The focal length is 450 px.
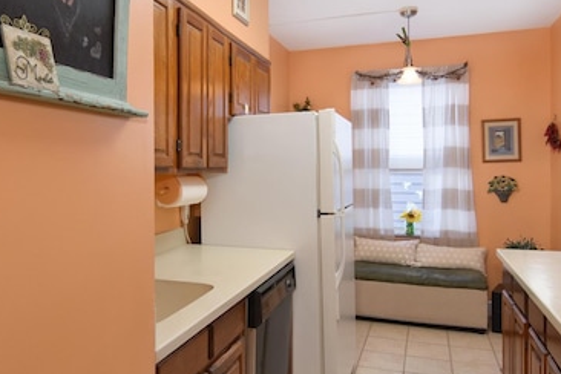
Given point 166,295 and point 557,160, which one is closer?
point 166,295

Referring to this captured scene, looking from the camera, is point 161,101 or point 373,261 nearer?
point 161,101

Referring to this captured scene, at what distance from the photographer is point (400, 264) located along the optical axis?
4202 millimetres

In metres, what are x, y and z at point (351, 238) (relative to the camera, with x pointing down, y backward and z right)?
(0.33, -3.08, 0.46)

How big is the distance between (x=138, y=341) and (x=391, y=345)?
2927mm

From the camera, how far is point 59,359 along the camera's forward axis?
2.86ft

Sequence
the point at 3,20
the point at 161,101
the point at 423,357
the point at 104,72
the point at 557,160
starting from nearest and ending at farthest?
the point at 3,20 → the point at 104,72 → the point at 161,101 → the point at 423,357 → the point at 557,160

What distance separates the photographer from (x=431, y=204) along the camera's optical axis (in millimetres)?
4445

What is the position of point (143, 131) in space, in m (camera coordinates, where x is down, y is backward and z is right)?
(-0.14, -1.13, -0.35)

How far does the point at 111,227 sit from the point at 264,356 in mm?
1415

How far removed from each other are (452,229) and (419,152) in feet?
2.55

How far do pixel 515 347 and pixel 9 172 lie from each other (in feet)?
7.90

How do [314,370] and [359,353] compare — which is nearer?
[314,370]

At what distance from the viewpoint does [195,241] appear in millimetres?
2770

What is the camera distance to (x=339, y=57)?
4709mm

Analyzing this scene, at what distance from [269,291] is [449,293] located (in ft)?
7.95

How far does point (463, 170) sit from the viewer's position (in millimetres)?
4340

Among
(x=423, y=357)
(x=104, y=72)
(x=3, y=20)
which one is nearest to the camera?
(x=3, y=20)

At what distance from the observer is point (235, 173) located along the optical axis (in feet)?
8.56

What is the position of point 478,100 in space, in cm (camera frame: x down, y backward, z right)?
(-83, -440, 186)

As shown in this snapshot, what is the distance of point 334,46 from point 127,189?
13.2 ft

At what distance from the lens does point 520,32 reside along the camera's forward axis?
14.1 feet

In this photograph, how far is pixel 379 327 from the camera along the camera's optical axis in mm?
4065
